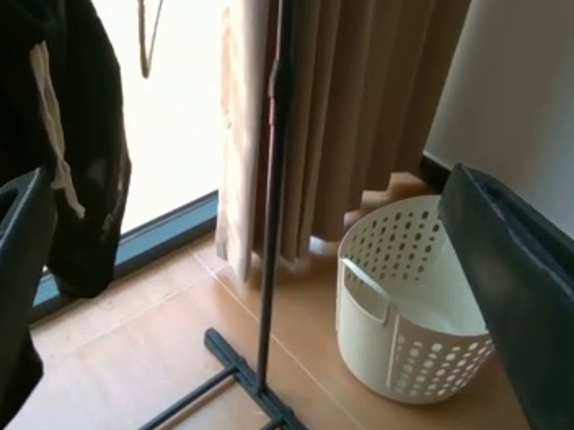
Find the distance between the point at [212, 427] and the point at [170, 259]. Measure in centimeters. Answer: I get 51.0 cm.
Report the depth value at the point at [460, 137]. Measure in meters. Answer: Roughly 1.717 m.
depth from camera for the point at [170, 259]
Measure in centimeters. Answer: 150.0 cm from the camera.
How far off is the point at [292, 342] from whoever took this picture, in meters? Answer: That's 1.344 m.
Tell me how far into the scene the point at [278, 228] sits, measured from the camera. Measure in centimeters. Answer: Maybe 86.9 cm.
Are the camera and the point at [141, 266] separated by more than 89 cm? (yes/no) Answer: Yes.
